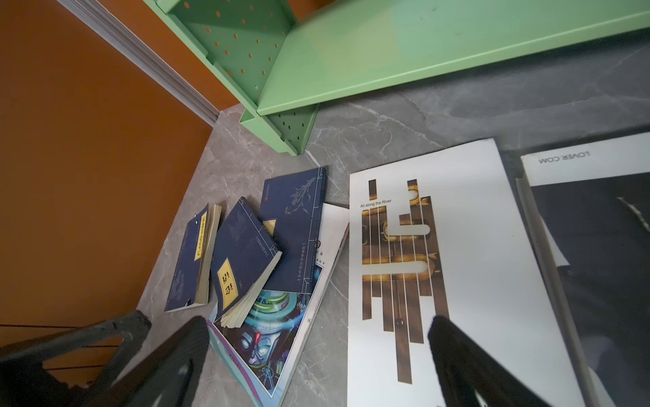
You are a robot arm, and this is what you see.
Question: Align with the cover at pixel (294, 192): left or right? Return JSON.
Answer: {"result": "left"}

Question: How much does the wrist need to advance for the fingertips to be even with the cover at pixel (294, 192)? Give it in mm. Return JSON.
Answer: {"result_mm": 293}

